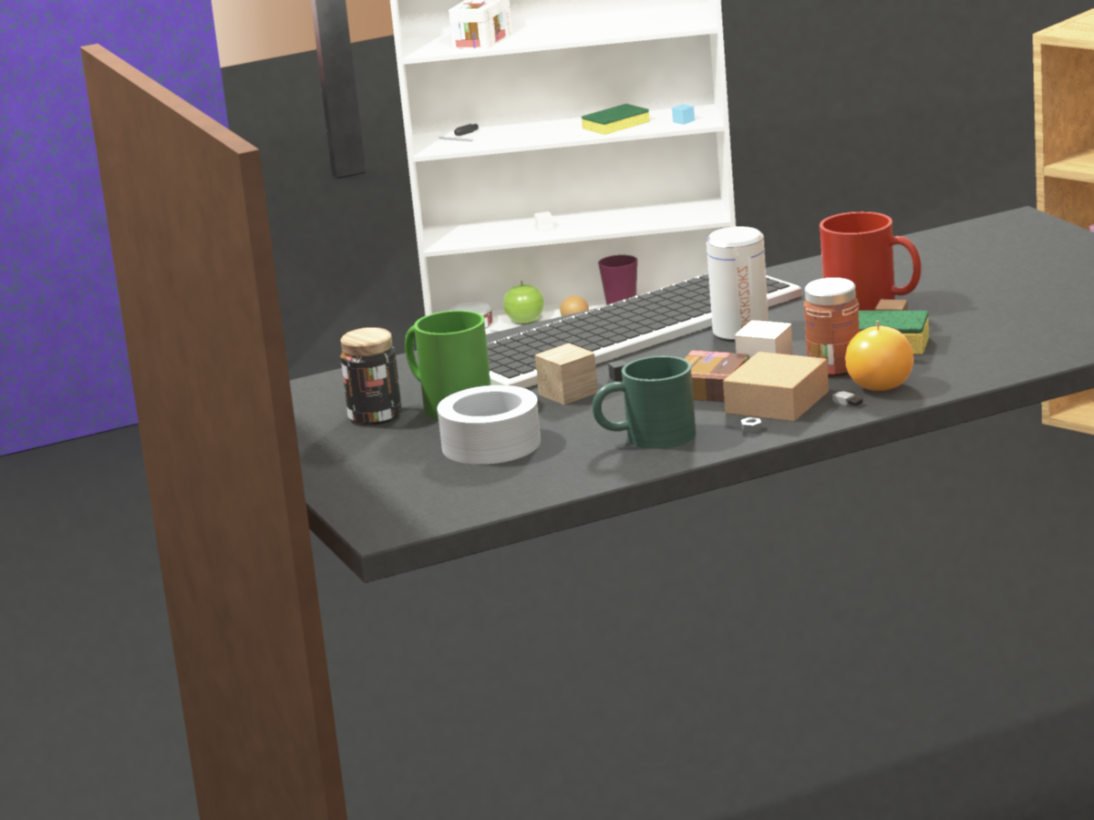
how far the jar at pixel (370, 376) from the mug at pixel (865, 256)
(Unit: m)
about 0.61 metres
Range to the mug at pixel (865, 256), in m?
about 3.15 metres
From the camera, how far is pixel (923, 320), in m?
about 3.07 metres
Estimate how far from the lens the can at pixel (737, 280) is. (Unit: m)
about 3.12 metres
Give an estimate of the distance between the nut at pixel (751, 425) and the can at pixel (737, 280). (Unit: m)
about 0.29 metres
